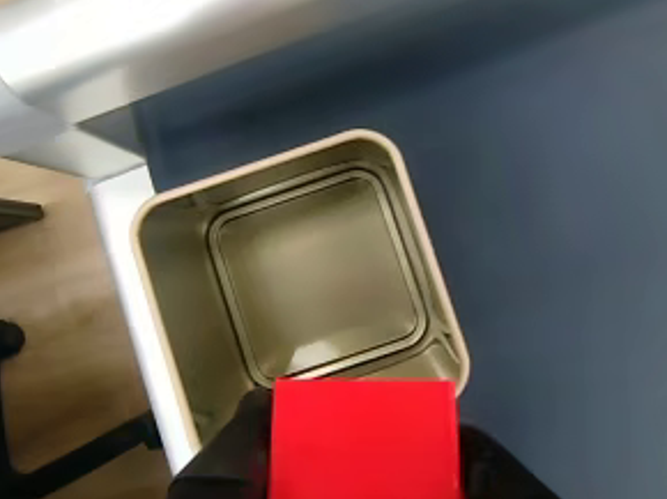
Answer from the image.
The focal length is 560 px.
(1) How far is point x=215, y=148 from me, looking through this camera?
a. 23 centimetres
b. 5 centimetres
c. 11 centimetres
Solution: a
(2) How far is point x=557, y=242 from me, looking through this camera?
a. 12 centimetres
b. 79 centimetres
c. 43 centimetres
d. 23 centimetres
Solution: d
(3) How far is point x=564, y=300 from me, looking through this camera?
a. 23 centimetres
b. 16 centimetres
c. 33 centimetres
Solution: a
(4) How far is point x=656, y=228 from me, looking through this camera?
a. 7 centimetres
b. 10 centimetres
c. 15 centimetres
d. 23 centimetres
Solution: d
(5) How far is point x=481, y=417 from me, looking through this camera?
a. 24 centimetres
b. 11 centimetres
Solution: a
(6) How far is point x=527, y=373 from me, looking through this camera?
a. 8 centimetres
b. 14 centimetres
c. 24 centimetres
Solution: c
